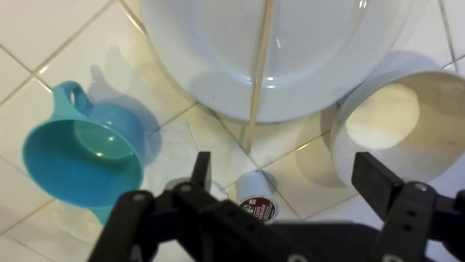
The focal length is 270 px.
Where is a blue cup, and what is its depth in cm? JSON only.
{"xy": [83, 148], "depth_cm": 28.0}
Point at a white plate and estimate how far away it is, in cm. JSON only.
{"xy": [333, 37], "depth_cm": 23.3}
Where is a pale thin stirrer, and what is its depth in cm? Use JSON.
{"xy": [257, 75], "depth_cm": 24.8}
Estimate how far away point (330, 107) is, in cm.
28.3
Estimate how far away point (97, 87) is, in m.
0.26
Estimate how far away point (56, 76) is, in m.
0.25
